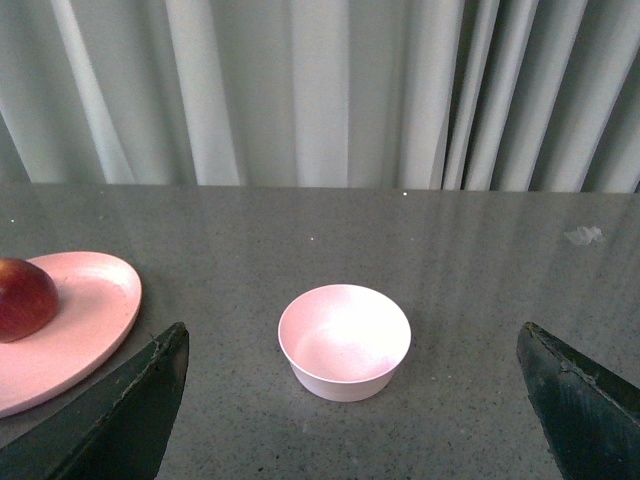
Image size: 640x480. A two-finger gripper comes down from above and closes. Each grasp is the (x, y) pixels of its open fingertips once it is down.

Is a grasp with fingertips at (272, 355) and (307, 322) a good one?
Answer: No

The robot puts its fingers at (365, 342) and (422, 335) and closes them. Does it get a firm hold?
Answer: Yes

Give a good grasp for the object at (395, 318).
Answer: [[378, 347], [416, 350]]

